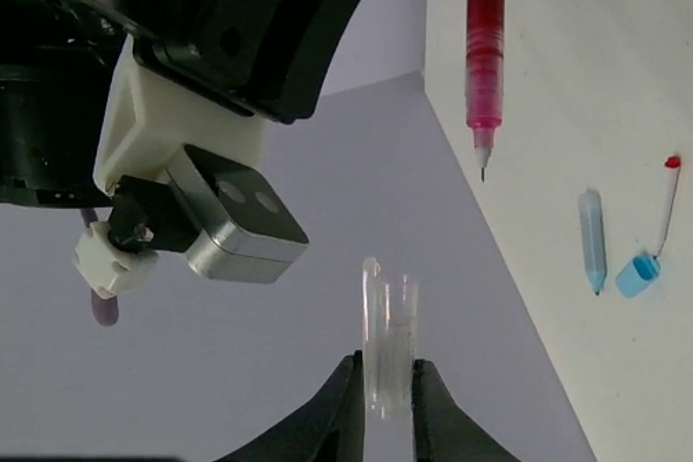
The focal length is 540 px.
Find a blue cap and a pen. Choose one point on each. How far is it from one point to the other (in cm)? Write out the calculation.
Blue cap: at (642, 270), depth ≈ 44.0 cm
Pen: at (486, 14), depth ≈ 13.2 cm
Difference in the image plane ≈ 17.3 cm
Depth difference = 44.0 - 13.2 = 30.8 cm
Distance = sqrt(difference in the image plane^2 + depth difference^2) = sqrt(17.3^2 + 30.8^2) = 35.3 cm
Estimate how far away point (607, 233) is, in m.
0.50
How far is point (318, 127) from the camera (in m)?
0.91
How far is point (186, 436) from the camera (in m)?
0.70
